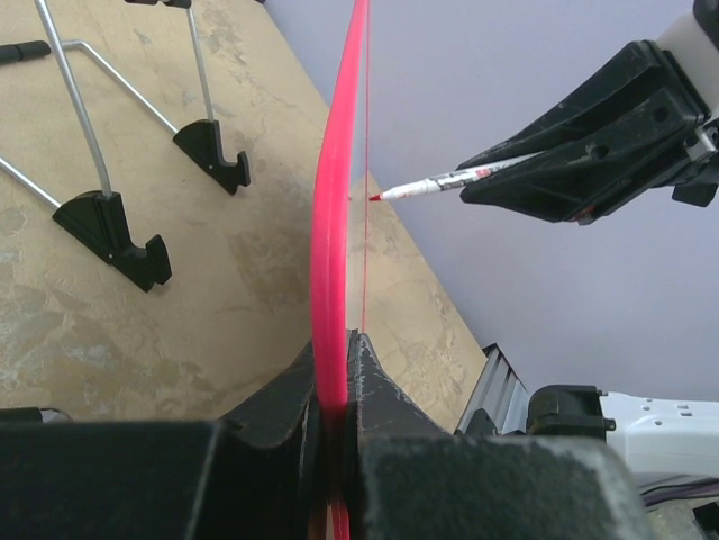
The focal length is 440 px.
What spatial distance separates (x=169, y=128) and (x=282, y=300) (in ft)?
0.605

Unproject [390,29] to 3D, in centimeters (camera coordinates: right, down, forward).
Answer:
(3.7, -38.6, 68.8)

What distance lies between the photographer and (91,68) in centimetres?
35.6

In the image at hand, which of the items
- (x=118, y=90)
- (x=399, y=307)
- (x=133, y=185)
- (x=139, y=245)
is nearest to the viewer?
(x=139, y=245)

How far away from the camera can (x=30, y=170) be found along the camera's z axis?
0.272m

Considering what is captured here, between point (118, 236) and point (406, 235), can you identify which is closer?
point (118, 236)

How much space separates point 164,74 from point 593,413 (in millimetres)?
525

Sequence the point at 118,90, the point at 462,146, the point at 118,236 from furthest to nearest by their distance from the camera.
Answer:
the point at 462,146 → the point at 118,90 → the point at 118,236

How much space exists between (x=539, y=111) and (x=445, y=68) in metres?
0.158

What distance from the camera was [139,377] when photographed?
25.9cm

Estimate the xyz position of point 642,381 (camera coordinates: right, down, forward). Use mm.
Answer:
(417, 164, 657)

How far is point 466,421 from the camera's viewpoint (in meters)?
0.536

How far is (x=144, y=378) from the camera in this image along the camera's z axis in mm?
261

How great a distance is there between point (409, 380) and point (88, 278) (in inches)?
13.15

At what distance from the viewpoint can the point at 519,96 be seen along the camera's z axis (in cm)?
63.5

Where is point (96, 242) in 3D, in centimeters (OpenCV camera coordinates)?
(-17.0, -1.9, 27.2)

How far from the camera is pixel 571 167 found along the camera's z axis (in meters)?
0.251

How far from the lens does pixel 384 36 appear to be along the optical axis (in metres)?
0.694

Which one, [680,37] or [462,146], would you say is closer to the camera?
[680,37]

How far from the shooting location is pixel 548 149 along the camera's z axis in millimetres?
270

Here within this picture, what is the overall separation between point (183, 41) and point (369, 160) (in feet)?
1.130

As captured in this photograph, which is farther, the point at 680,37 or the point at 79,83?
the point at 79,83

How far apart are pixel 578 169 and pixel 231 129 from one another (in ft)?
1.167
